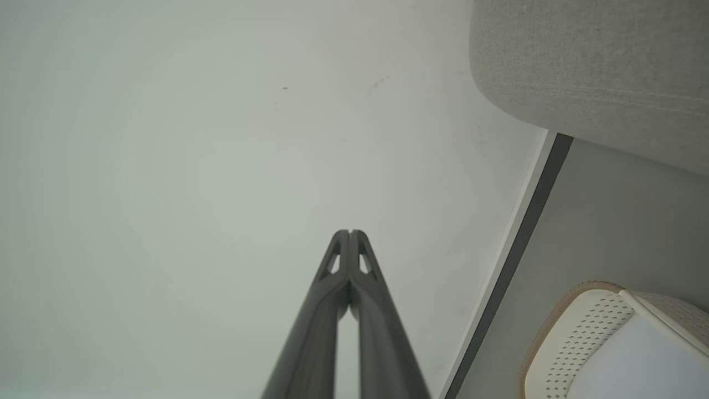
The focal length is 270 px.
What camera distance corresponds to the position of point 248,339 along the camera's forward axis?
0.77 m

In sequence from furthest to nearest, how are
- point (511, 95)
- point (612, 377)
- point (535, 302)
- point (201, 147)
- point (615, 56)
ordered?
point (535, 302) → point (201, 147) → point (612, 377) → point (511, 95) → point (615, 56)

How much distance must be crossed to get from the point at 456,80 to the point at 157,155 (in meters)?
0.60

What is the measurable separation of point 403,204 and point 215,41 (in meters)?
0.47

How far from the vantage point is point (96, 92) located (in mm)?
467

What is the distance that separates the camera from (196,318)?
72.2 centimetres

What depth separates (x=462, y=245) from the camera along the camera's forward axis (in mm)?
658

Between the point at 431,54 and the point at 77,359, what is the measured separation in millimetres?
1253

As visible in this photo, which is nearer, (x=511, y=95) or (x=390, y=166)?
(x=511, y=95)

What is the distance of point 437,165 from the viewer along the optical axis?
568 mm

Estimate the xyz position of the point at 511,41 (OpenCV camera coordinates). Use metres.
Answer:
(0.154, -0.176, 0.254)

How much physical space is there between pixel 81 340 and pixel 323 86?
38.33 inches

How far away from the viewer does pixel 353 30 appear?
0.46 metres

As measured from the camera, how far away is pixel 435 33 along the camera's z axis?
462 mm

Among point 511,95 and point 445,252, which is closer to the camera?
point 511,95

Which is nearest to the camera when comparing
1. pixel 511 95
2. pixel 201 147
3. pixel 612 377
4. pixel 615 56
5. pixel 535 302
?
pixel 615 56

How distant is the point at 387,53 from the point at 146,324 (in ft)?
2.95

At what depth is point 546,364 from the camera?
0.43 metres

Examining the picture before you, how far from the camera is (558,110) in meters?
0.24

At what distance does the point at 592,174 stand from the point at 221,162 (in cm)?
74.8

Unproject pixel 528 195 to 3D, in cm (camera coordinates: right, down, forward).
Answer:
(39.6, -5.8, 59.9)

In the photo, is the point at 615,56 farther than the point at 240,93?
No

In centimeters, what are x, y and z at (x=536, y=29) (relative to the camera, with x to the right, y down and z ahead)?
(15.5, -16.3, 21.7)
